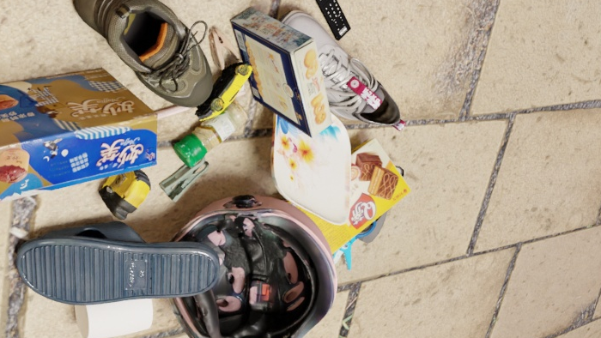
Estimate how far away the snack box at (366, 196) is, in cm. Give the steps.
Opposite edges: (316, 225), (395, 164)
Physical span parallel to the image plane ≈ 16.1 cm
Apparent span = √((395 - 316)² + (225 - 164)²) = 100 px
Focal length ≈ 790 px
Distance = focal length × physical span / apparent span = 790 × 16.1 / 100 = 127.2 cm
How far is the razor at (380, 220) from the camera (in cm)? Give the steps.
Opposite edges: (404, 170), (364, 242)
Physical span parallel to the image plane ≈ 14.6 cm
Apparent span = √((404 - 364)² + (242 - 170)²) = 82 px
Distance = focal length × physical span / apparent span = 790 × 14.6 / 82 = 140.7 cm
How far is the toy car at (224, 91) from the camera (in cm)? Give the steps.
Opposite edges: (243, 62), (202, 121)
Physical span parallel to the image plane ≈ 9.9 cm
Apparent span = √((243 - 202)² + (121 - 62)²) = 72 px
Distance = focal length × physical span / apparent span = 790 × 9.9 / 72 = 108.6 cm
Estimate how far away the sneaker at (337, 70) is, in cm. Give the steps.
Opposite edges: (292, 11), (400, 130)
Physical span parallel to the image plane ≈ 23.9 cm
Apparent span = √((400 - 292)² + (130 - 11)²) = 161 px
Distance = focal length × physical span / apparent span = 790 × 23.9 / 161 = 117.3 cm
